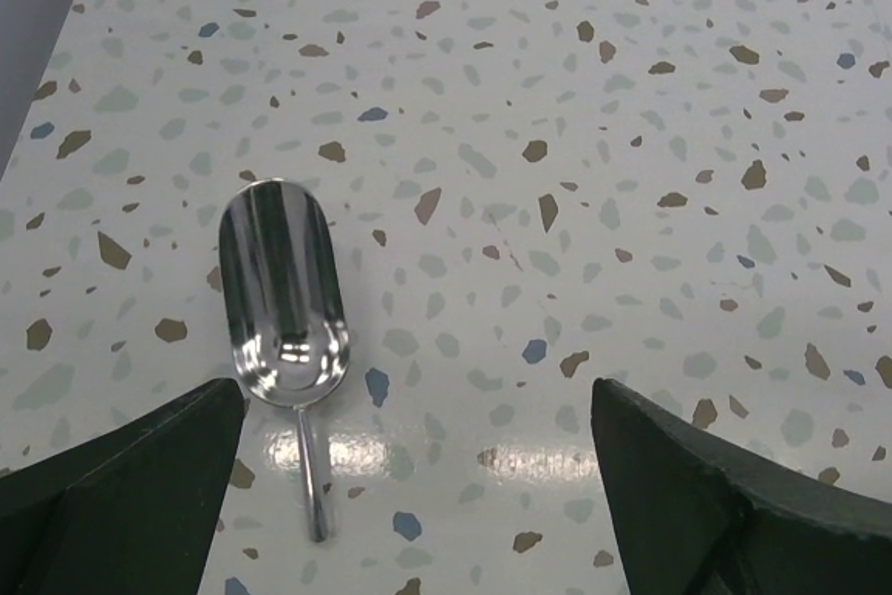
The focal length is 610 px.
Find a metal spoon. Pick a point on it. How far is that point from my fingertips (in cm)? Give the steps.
Where the fingertips would meet: pixel (414, 392), depth: about 14.8 cm
Metal spoon: pixel (288, 326), depth: about 29.4 cm
Forward = object depth - fingertip depth = 29.4 - 14.8 = 14.6 cm
Right of the fingertips: about -6.9 cm
Down from the fingertips: about -0.8 cm
Straight-line distance = sqrt(forward^2 + right^2 + down^2) = sqrt(14.6^2 + (-6.9)^2 + (-0.8)^2) = 16.2 cm
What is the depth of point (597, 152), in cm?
38.9
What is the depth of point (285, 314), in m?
0.294
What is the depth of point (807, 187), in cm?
37.8
